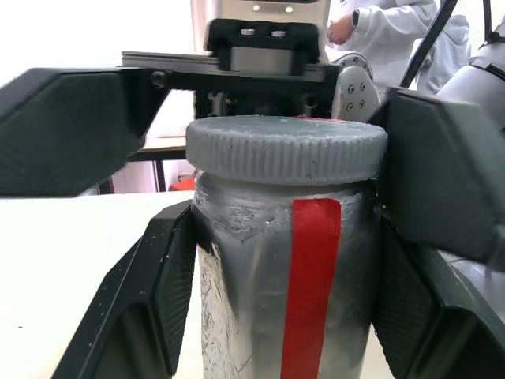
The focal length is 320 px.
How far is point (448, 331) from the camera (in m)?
0.058
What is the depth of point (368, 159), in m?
0.065
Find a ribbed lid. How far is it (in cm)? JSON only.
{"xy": [286, 148], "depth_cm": 6.1}
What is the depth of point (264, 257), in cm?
6.7
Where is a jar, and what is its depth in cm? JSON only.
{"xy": [276, 291], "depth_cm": 7.0}
